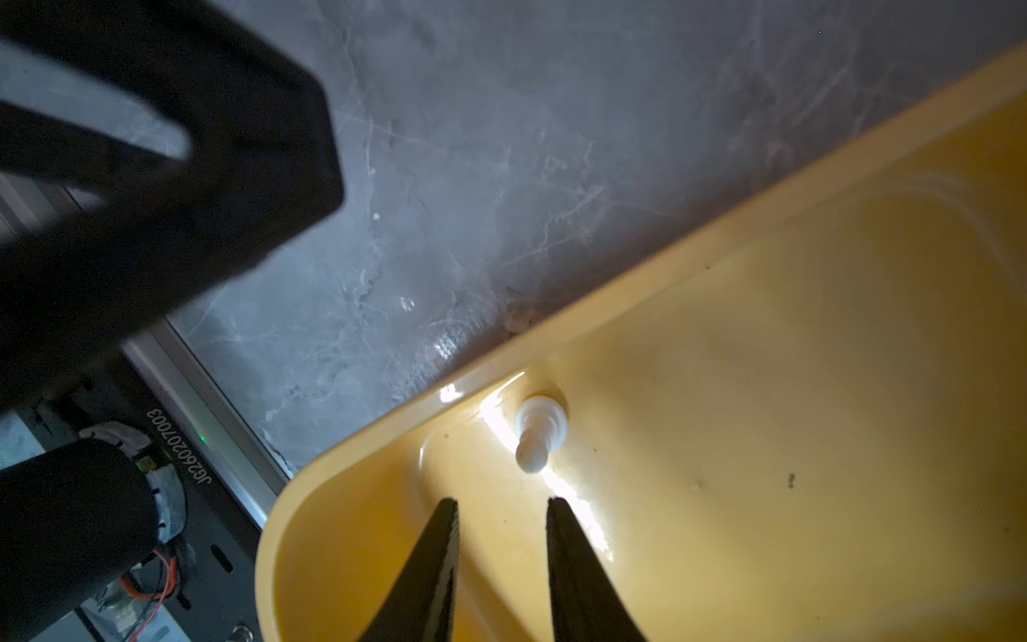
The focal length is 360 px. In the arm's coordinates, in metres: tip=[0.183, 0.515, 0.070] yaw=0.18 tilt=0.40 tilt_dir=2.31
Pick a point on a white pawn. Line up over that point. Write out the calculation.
White pawn: at (536, 434)
Spot straight below the gripper: (524, 435)
Offset right in the picture ≈ 0.007 m
Offset up in the picture ≈ 0.009 m
Picture right, in the arm's axes = (cos(yaw), sin(yaw)) = (cos(0.18), sin(0.18)) = (0.984, 0.179)
Picture up, in the arm's axes = (-sin(yaw), cos(yaw)) = (-0.179, 0.984)
Move = offset right * picture right + offset up * picture up = 0.007 * (0.984, 0.179) + 0.009 * (-0.179, 0.984) = (0.005, 0.010) m
Target = tip + move = (0.183, 0.515) + (0.005, 0.010) = (0.188, 0.525) m
Distance to move = sqrt(0.005^2 + 0.010^2) = 0.011 m
Lined up before moving (within 0.02 m)? 0.011 < 0.02, so yes
